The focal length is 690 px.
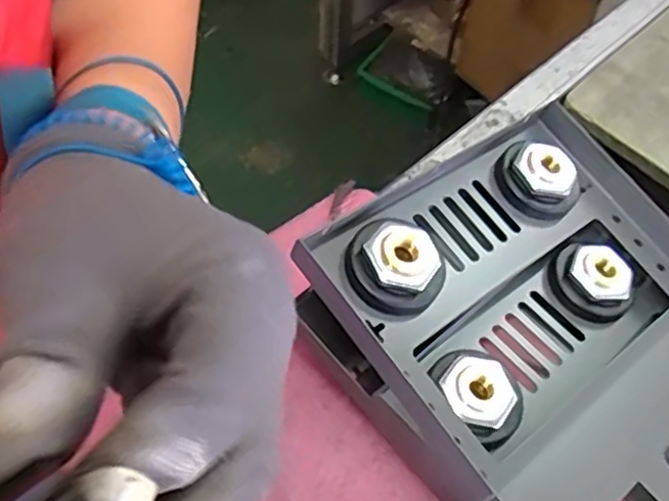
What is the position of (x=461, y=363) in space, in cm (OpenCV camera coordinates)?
(4.9, 4.3, 26.3)

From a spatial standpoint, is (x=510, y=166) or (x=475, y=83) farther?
(x=475, y=83)

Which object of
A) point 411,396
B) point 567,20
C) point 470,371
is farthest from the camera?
point 567,20

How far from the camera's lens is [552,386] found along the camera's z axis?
0.278 m

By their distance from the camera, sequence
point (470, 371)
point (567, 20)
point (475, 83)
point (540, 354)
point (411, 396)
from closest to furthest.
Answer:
point (411, 396)
point (470, 371)
point (540, 354)
point (567, 20)
point (475, 83)

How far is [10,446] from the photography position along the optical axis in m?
0.128

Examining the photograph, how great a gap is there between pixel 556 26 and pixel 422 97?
1.040 feet

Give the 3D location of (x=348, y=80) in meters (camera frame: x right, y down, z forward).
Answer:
(0.028, -0.349, 1.409)

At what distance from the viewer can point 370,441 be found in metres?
0.278

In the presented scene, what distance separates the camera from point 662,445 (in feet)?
0.849

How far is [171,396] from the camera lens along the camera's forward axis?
0.143m

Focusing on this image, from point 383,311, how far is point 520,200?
0.281 ft

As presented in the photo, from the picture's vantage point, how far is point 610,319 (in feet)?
0.979

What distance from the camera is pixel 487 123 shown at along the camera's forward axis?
389mm

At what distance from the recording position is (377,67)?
1.361 metres

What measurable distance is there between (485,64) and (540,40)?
0.155 m

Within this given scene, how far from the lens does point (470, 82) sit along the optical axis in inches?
51.75

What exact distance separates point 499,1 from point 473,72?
189 millimetres

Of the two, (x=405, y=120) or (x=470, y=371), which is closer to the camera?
(x=470, y=371)

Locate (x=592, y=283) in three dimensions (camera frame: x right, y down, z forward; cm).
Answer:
(11.1, 1.4, 29.7)

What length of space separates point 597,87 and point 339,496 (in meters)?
0.291

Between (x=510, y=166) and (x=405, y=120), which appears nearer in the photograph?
(x=510, y=166)

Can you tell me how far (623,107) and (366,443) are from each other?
26.1 cm
